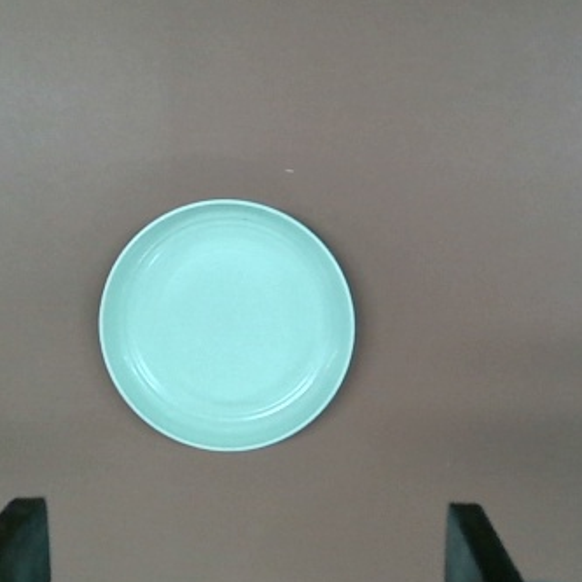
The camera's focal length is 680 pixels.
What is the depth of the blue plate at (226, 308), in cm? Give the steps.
Real size ≈ 19.8 cm
Edge pixels: (100, 325), (353, 325)
Size in pixels = 353 - 100 = 253 px
Depth = focal length · real size / size in pixels = 680 · 19.8 / 253 = 53.2 cm
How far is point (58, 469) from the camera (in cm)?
56.7
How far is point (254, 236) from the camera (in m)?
0.530
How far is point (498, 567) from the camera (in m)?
0.119
